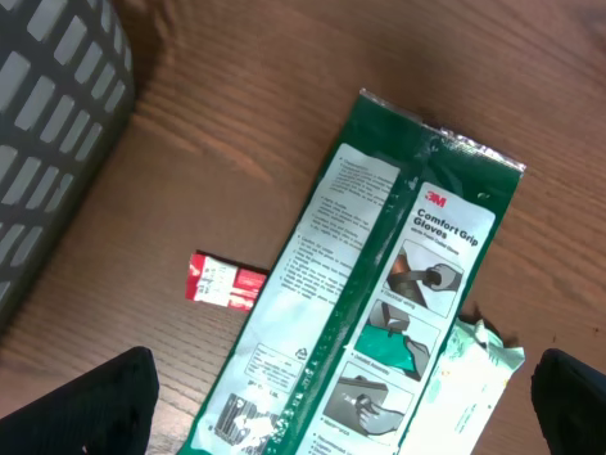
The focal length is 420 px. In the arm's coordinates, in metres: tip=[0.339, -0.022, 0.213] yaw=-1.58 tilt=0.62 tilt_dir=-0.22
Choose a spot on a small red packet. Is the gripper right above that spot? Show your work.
Small red packet: at (226, 283)
Where the gripper would land: (298, 316)
Offset right in the picture ≈ -0.052 m
Offset up in the picture ≈ 0.023 m
Picture right, in the arm's axes = (cos(yaw), sin(yaw)) = (cos(-1.58), sin(-1.58)) = (-0.009, -1.000)
Picture up, in the arm's axes = (-sin(yaw), cos(yaw)) = (1.000, -0.009)
Move = offset right * picture right + offset up * picture up = -0.052 * (-0.009, -1.000) + 0.023 * (1.000, -0.009) = (0.023, 0.052) m
Target = tip + move = (0.339, -0.022) + (0.023, 0.052) = (0.362, 0.030) m
Distance to move = sqrt(0.023^2 + 0.052^2) = 0.057 m
Lined up (within 0.02 m)? 0.057 >= 0.02, so no
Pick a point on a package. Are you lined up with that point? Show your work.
Package: at (317, 391)
Where the gripper would land: (298, 316)
Offset right in the picture ≈ 0.014 m
Offset up in the picture ≈ -0.050 m
Picture right, in the arm's axes = (cos(yaw), sin(yaw)) = (cos(-1.58), sin(-1.58)) = (-0.009, -1.000)
Picture up, in the arm's axes = (-sin(yaw), cos(yaw)) = (1.000, -0.009)
Move = offset right * picture right + offset up * picture up = 0.014 * (-0.009, -1.000) + (-0.050) * (1.000, -0.009) = (-0.050, -0.014) m
Target = tip + move = (0.339, -0.022) + (-0.050, -0.014) = (0.289, -0.036) m
Distance to move = sqrt((-0.050)^2 + (-0.014)^2) = 0.052 m
Lined up (within 0.02 m)? 0.052 >= 0.02, so no
